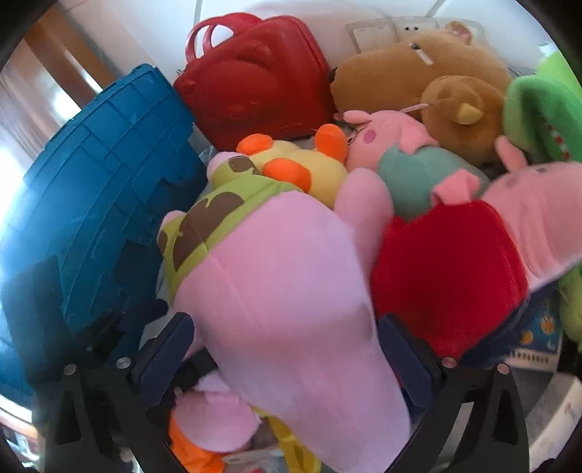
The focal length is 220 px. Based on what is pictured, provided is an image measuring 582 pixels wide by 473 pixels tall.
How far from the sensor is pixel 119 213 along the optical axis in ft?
0.791

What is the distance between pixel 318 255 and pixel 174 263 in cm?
9.0

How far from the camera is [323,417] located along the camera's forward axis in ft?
0.302

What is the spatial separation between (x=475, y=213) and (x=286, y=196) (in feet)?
0.353

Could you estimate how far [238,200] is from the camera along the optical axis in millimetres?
125

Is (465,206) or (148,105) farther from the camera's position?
(148,105)

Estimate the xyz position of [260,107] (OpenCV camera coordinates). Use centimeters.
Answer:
(-4.3, -23.2, 31.4)

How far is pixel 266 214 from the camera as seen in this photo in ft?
0.384

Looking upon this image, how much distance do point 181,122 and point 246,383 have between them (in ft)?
1.395

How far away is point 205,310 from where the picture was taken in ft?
0.377

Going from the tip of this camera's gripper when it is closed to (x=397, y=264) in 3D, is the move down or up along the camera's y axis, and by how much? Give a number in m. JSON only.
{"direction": "up", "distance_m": 0.027}

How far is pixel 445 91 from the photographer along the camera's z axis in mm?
111

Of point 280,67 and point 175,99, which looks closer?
point 280,67

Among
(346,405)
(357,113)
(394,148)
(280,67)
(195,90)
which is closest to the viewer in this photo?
(346,405)

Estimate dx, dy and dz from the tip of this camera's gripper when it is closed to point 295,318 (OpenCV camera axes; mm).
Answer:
(3, -3, -26)

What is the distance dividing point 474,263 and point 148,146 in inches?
16.00

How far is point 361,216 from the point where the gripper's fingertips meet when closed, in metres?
0.071

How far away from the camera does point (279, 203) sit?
0.395ft

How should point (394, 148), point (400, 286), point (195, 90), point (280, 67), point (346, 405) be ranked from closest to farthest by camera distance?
point (346, 405), point (400, 286), point (394, 148), point (280, 67), point (195, 90)

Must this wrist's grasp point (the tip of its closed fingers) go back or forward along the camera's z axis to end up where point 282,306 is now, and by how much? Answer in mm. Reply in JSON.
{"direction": "back", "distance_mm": 26}

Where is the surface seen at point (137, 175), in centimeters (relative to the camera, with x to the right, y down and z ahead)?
(-22.0, -10.7, 26.5)

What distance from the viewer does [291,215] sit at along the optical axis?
0.383 feet

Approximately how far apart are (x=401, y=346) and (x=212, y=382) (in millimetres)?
111

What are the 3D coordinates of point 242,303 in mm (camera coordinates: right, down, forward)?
(-22, 27, 106)

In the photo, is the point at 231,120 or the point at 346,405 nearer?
the point at 346,405

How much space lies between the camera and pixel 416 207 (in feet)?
0.496

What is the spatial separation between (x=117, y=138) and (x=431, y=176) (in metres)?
0.380
